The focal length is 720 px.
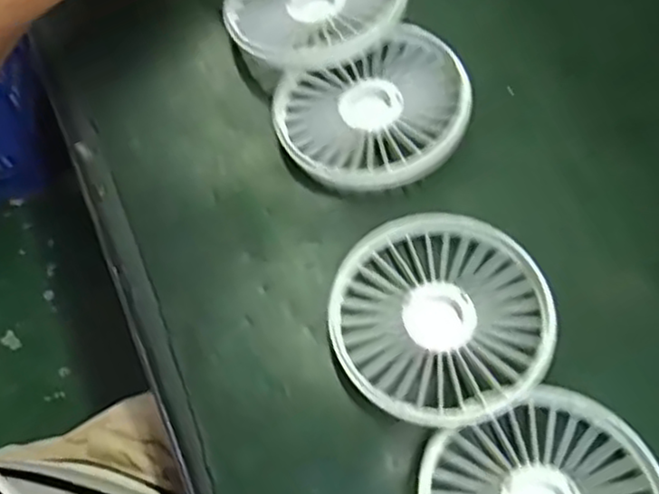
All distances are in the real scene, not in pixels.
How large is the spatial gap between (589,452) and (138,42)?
291 millimetres

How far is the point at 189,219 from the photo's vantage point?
319 mm

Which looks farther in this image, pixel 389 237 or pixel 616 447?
pixel 389 237

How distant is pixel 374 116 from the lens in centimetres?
33.4

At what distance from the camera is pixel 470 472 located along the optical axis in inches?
11.04

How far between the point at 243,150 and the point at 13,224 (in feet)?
2.94

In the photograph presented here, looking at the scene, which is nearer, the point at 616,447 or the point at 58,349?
the point at 616,447

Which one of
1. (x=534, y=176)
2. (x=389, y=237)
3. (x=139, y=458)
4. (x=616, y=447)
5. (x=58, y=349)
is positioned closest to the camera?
(x=616, y=447)

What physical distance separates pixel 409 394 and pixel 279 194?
10.8cm

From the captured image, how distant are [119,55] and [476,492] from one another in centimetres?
27.4

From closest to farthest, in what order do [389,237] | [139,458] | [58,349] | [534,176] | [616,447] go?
[616,447] < [389,237] < [534,176] < [139,458] < [58,349]

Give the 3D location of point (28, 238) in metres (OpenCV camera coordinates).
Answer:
(-0.473, -0.014, 1.103)

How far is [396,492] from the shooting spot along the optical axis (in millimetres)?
279

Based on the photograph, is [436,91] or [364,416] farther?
[436,91]

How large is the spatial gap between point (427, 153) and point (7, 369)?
897mm

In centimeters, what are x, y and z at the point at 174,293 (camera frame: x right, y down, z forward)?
(-6.8, 2.0, 31.2)

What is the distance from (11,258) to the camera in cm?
109.2

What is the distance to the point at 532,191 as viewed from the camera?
0.35m

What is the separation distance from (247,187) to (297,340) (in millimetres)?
73

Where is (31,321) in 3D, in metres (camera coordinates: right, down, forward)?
(-0.447, 0.112, 1.053)

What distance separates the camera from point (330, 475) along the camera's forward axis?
28.4cm

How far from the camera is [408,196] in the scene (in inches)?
13.33

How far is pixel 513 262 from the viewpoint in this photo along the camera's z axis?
30.7 cm
